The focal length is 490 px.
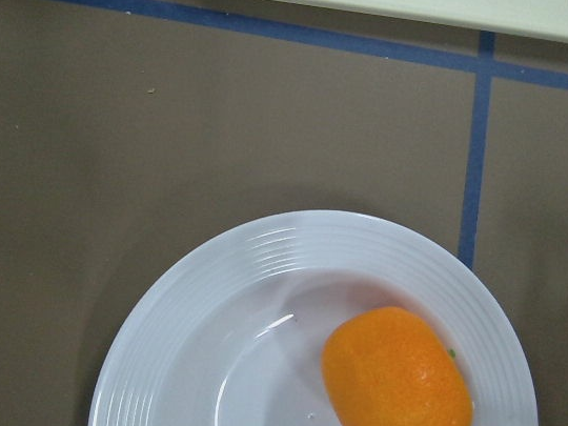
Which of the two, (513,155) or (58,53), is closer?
(58,53)

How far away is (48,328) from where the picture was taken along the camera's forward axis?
260 mm

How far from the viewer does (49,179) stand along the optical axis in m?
0.27

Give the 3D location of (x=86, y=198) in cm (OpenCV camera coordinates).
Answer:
(-10.8, -0.8, 26.7)

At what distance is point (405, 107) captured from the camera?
29.0 centimetres

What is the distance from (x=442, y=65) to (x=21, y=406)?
11.99 inches

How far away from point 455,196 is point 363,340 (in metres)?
0.11

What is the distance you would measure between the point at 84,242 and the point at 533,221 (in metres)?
0.26

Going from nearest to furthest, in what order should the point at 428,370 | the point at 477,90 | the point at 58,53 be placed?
1. the point at 428,370
2. the point at 58,53
3. the point at 477,90

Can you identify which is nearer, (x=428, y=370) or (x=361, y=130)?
(x=428, y=370)

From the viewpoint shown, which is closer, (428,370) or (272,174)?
(428,370)

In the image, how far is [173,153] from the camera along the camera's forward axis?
0.898 ft

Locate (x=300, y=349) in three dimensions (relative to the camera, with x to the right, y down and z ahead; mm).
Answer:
(9, 75, 266)

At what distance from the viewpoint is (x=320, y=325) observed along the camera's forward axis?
26.7 cm

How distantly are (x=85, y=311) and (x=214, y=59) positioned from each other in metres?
0.16

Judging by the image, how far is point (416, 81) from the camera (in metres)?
0.29

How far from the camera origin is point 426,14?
0.926ft

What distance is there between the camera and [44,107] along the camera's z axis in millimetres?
267

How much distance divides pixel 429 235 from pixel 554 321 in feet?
0.30

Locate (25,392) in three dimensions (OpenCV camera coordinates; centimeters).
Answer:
(-13.7, 9.6, 25.6)

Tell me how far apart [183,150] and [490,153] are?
18.1 centimetres

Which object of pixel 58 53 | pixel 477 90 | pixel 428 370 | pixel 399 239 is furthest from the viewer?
pixel 477 90

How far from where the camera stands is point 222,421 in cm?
25.7
